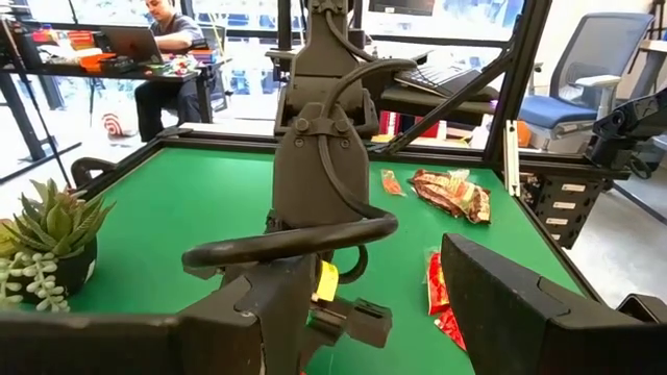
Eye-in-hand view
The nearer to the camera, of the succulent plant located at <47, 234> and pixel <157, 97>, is the succulent plant located at <47, 234>.
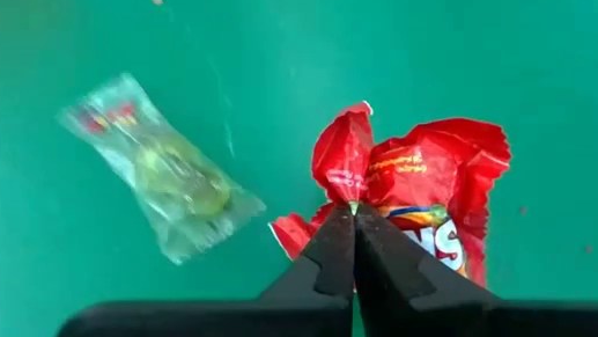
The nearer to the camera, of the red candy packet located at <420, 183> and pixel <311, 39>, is the red candy packet located at <420, 183>.
